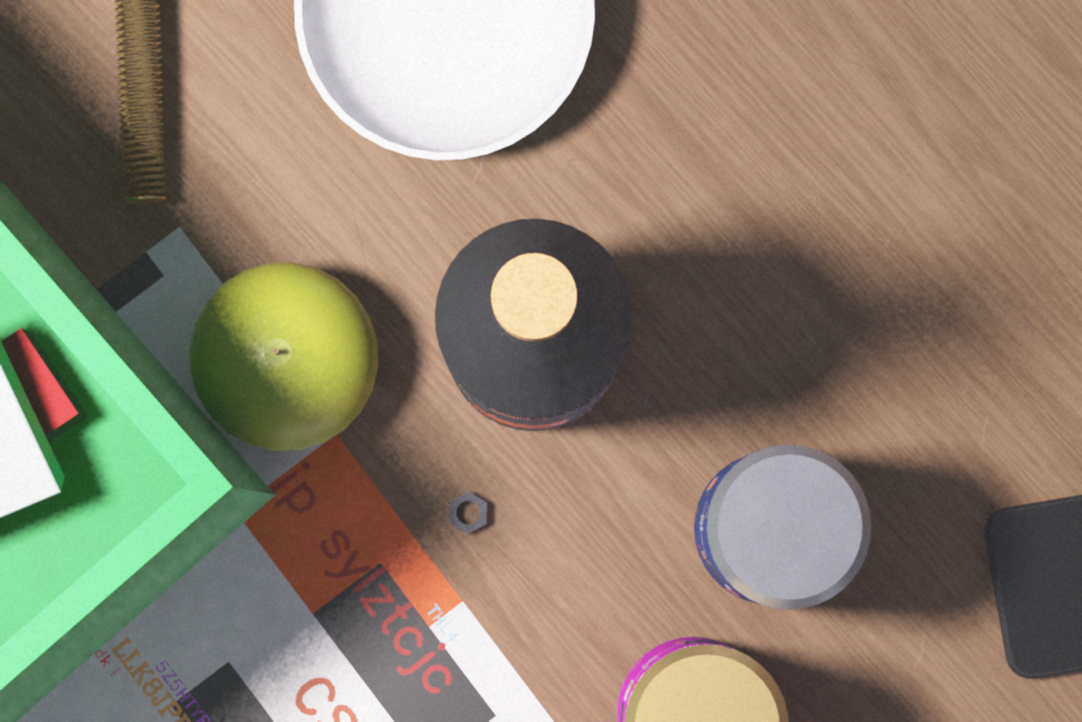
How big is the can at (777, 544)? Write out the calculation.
True span ≈ 6.5 cm
Opposite edges: (763, 605), (802, 446)
Span in the image = √((802 - 763)² + (605 - 446)²) = 164 px
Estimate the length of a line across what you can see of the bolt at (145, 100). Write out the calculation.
True span ≈ 1.8 cm
Opposite edges: (122, 102), (163, 100)
Span in the image = √((163 - 122)² + (102 - 100)²) = 41 px
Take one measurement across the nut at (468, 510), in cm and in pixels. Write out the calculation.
True span ≈ 1.8 cm
Opposite edges: (468, 491), (468, 533)
Span in the image = 533 - 491 = 42 px
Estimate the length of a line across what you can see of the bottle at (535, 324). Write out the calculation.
True span ≈ 7.5 cm
Opposite edges: (443, 279), (619, 366)
Span in the image = √((619 - 443)² + (366 - 279)²) = 196 px
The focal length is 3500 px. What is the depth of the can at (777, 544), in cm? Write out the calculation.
Distance from the camera = focal length × true span / span in the image = 3500 × 6.5 / 164 = 138.7 cm
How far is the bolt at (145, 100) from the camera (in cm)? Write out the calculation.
Distance from the camera = focal length × true span / span in the image = 3500 × 1.8 / 41 = 153.7 cm
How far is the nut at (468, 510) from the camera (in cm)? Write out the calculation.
Distance from the camera = focal length × true span / span in the image = 3500 × 1.8 / 42 = 150.0 cm
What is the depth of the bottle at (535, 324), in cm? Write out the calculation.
Distance from the camera = focal length × true span / span in the image = 3500 × 7.5 / 196 = 133.9 cm
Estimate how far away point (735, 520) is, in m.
1.404
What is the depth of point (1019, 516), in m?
1.518
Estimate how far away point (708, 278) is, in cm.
153.1
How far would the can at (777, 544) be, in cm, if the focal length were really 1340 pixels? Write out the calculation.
Distance from the camera = focal length × true span / span in the image = 1340 × 6.5 / 164 = 53.1 cm
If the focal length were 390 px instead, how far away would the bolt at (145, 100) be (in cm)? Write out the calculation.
Distance from the camera = focal length × true span / span in the image = 390 × 1.8 / 41 = 17.1 cm
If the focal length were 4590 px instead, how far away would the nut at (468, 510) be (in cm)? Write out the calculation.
Distance from the camera = focal length × true span / span in the image = 4590 × 1.8 / 42 = 196.7 cm
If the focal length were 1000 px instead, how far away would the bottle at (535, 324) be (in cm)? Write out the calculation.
Distance from the camera = focal length × true span / span in the image = 1000 × 7.5 / 196 = 38.3 cm
